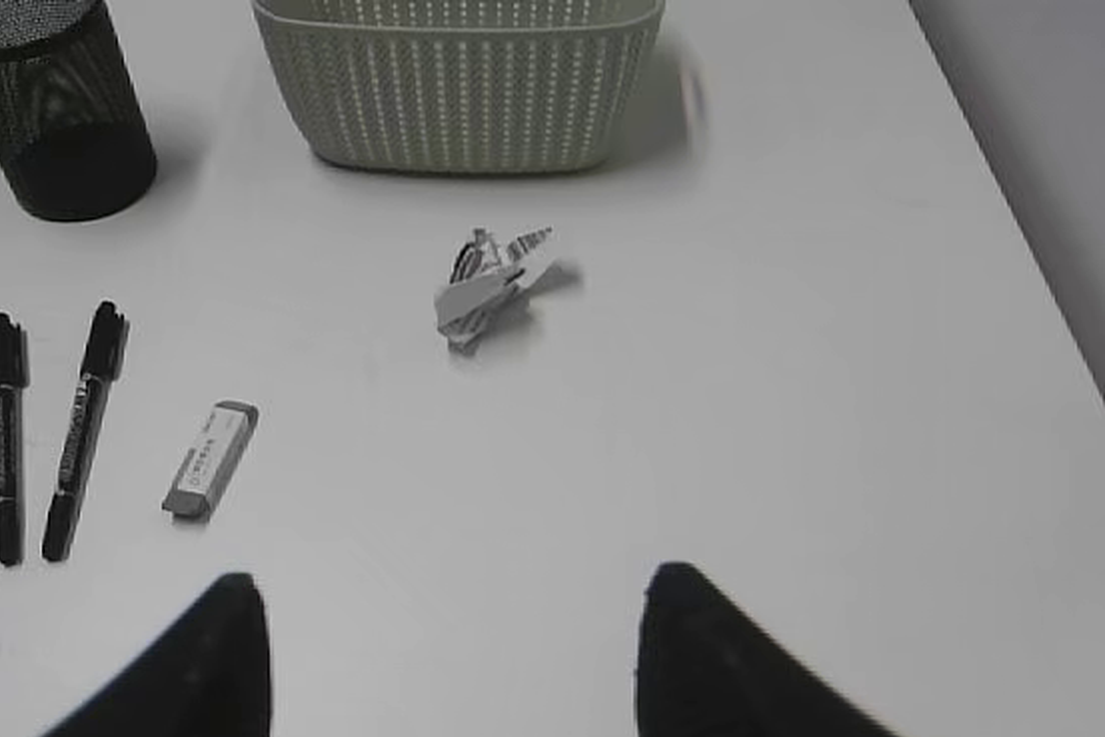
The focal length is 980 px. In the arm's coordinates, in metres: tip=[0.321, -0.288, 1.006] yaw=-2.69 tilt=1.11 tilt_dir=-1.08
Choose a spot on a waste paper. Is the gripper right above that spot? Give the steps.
Waste paper: at (490, 286)
Going straight down, the gripper lands: below the picture
Error right in the picture: about 0.003 m
Error up in the picture: about 0.268 m
Picture right, in the arm's axes = (cos(yaw), sin(yaw)) = (cos(-2.69), sin(-2.69)) = (-0.900, -0.436)
Picture up, in the arm's axes = (-sin(yaw), cos(yaw)) = (0.436, -0.900)
Move = error right * picture right + error up * picture up = 0.003 * (-0.900, -0.436) + 0.268 * (0.436, -0.900) = (0.114, -0.243) m
Goal = tip + move = (0.321, -0.288) + (0.114, -0.243) = (0.435, -0.531) m
Length of the move = sqrt(0.114^2 + (-0.243)^2) = 0.268 m
Lined up (within 0.02 m)? 0.268 >= 0.02, so no
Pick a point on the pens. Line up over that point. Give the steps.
Pens: at (8, 450)
Going straight down, the gripper lands: below the picture
Error right in the picture: about -0.200 m
Error up in the picture: about 0.204 m
Picture right, in the arm's axes = (cos(yaw), sin(yaw)) = (cos(-2.69), sin(-2.69)) = (-0.900, -0.436)
Picture up, in the arm's axes = (-sin(yaw), cos(yaw)) = (0.436, -0.900)
Move = error right * picture right + error up * picture up = -0.200 * (-0.900, -0.436) + 0.204 * (0.436, -0.900) = (0.269, -0.096) m
Goal = tip + move = (0.321, -0.288) + (0.269, -0.096) = (0.590, -0.384) m
Length of the move = sqrt(0.269^2 + (-0.096)^2) = 0.286 m
Lined up to begin with (within 0.02 m)? 0.286 >= 0.02, so no
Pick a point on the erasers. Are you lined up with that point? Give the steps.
Erasers: at (210, 456)
Going straight down, the gripper lands: below the picture
Error right in the picture: about -0.114 m
Error up in the picture: about 0.192 m
Picture right, in the arm's axes = (cos(yaw), sin(yaw)) = (cos(-2.69), sin(-2.69)) = (-0.900, -0.436)
Picture up, in the arm's axes = (-sin(yaw), cos(yaw)) = (0.436, -0.900)
Move = error right * picture right + error up * picture up = -0.114 * (-0.900, -0.436) + 0.192 * (0.436, -0.900) = (0.186, -0.123) m
Goal = tip + move = (0.321, -0.288) + (0.186, -0.123) = (0.507, -0.411) m
Length of the move = sqrt(0.186^2 + (-0.123)^2) = 0.223 m
Lined up (within 0.02 m)? 0.223 >= 0.02, so no
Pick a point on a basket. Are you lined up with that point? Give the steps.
Basket: at (466, 82)
Going straight down, the gripper lands: below the picture
Error right in the picture: about -0.001 m
Error up in the picture: about 0.369 m
Picture right, in the arm's axes = (cos(yaw), sin(yaw)) = (cos(-2.69), sin(-2.69)) = (-0.900, -0.436)
Picture up, in the arm's axes = (-sin(yaw), cos(yaw)) = (0.436, -0.900)
Move = error right * picture right + error up * picture up = -0.001 * (-0.900, -0.436) + 0.369 * (0.436, -0.900) = (0.162, -0.332) m
Goal = tip + move = (0.321, -0.288) + (0.162, -0.332) = (0.483, -0.620) m
Length of the move = sqrt(0.162^2 + (-0.332)^2) = 0.369 m
Lined up (within 0.02 m)? 0.369 >= 0.02, so no
